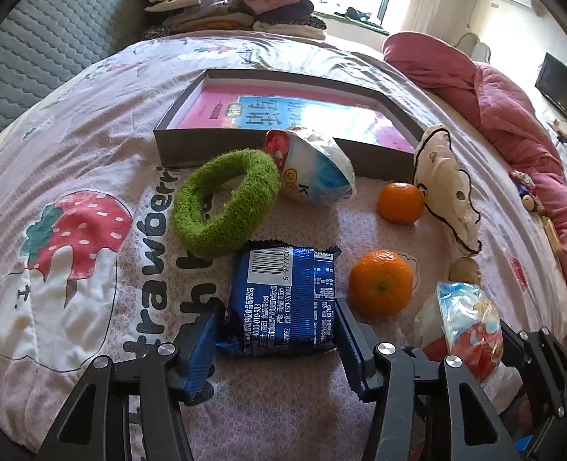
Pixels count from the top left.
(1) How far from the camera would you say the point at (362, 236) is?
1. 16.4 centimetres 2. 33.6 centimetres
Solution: 1
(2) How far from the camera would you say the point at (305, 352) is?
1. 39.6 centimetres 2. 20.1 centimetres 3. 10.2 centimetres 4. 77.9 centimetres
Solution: 3
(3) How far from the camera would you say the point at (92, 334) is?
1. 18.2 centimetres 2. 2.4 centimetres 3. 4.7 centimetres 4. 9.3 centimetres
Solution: 4
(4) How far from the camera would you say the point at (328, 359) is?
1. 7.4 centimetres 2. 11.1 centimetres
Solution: 2
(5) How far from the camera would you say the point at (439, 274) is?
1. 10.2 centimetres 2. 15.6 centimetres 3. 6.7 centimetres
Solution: 2
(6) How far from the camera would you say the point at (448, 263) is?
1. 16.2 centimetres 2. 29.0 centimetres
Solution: 1
